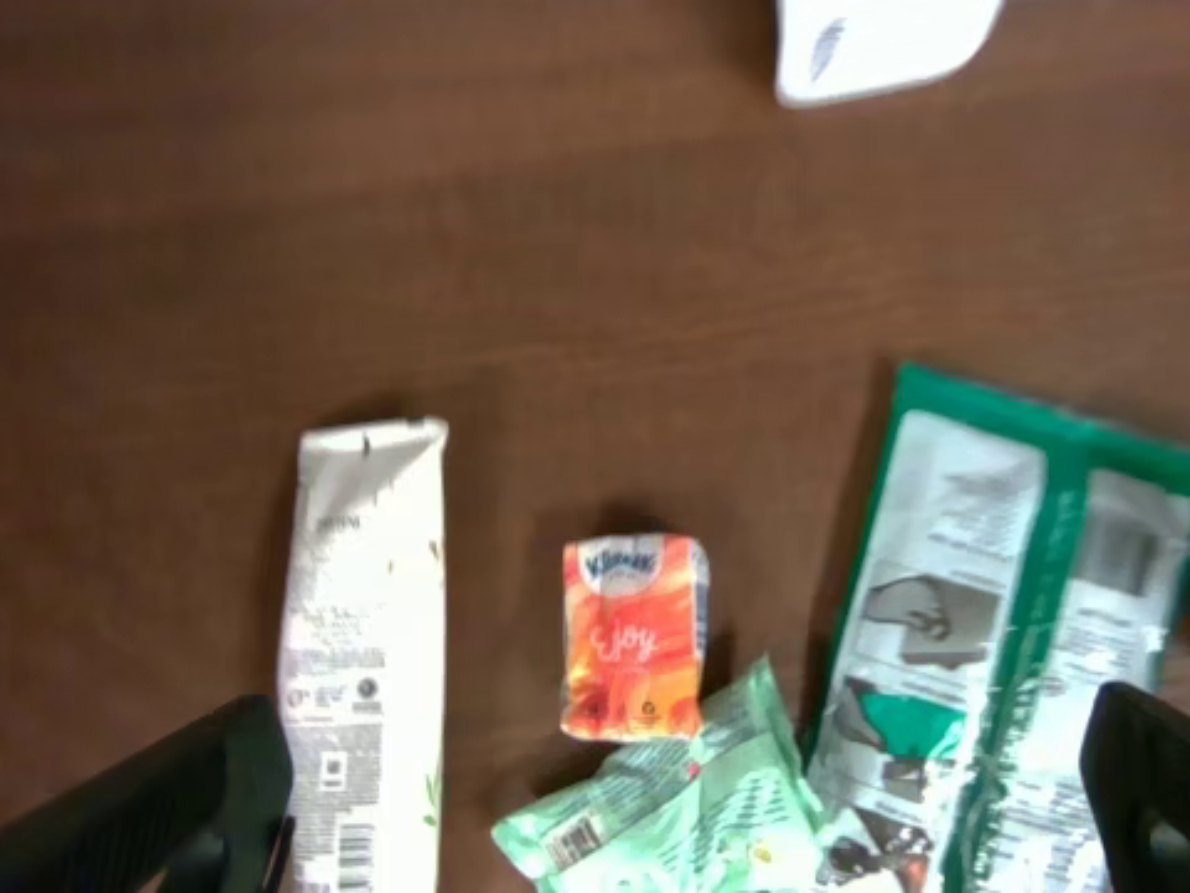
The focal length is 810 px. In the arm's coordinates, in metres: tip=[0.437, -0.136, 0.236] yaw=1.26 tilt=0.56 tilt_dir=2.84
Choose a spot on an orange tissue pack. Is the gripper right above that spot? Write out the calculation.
Orange tissue pack: at (635, 579)
Spot straight below the gripper: (688, 592)
Offset right in the picture ≈ -0.021 m
Offset up in the picture ≈ 0.005 m
Picture right, in the arm's axes = (cos(yaw), sin(yaw)) = (cos(1.26), sin(1.26)) = (0.306, 0.952)
Picture up, in the arm's axes = (-sin(yaw), cos(yaw)) = (-0.952, 0.306)
Move = offset right × picture right + offset up × picture up = -0.021 × (0.306, 0.952) + 0.005 × (-0.952, 0.306) = (-0.011, -0.018) m
Goal = tip + move = (0.437, -0.136) + (-0.011, -0.018) = (0.426, -0.154) m
Length of the move = √((-0.011)² + (-0.018)²) = 0.021 m
Lined up (within 0.02 m)? 0.021 ≥ 0.02, so no
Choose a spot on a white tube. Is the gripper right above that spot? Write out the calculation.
White tube: at (360, 666)
Spot straight below the gripper: (688, 592)
Offset right in the picture ≈ -0.124 m
Offset up in the picture ≈ -0.029 m
Picture right, in the arm's axes = (cos(yaw), sin(yaw)) = (cos(1.26), sin(1.26)) = (0.306, 0.952)
Picture up, in the arm's axes = (-sin(yaw), cos(yaw)) = (-0.952, 0.306)
Move = offset right × picture right + offset up × picture up = -0.124 × (0.306, 0.952) + (-0.029) × (-0.952, 0.306) = (-0.010, -0.127) m
Goal = tip + move = (0.437, -0.136) + (-0.010, -0.127) = (0.427, -0.263) m
Length of the move = √((-0.010)² + (-0.127)²) = 0.127 m
Lined up (within 0.02 m)? 0.127 ≥ 0.02, so no
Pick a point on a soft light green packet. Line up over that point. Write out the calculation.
Soft light green packet: at (692, 817)
Spot straight below the gripper: (688, 592)
Offset right in the picture ≈ 0.002 m
Offset up in the picture ≈ -0.082 m
Picture right, in the arm's axes = (cos(yaw), sin(yaw)) = (cos(1.26), sin(1.26)) = (0.306, 0.952)
Picture up, in the arm's axes = (-sin(yaw), cos(yaw)) = (-0.952, 0.306)
Move = offset right × picture right + offset up × picture up = 0.002 × (0.306, 0.952) + (-0.082) × (-0.952, 0.306) = (0.079, -0.023) m
Goal = tip + move = (0.437, -0.136) + (0.079, -0.023) = (0.516, -0.159) m
Length of the move = √(0.079² + (-0.023)²) = 0.082 m
Lined up already (within 0.02 m)? 0.082 ≥ 0.02, so no
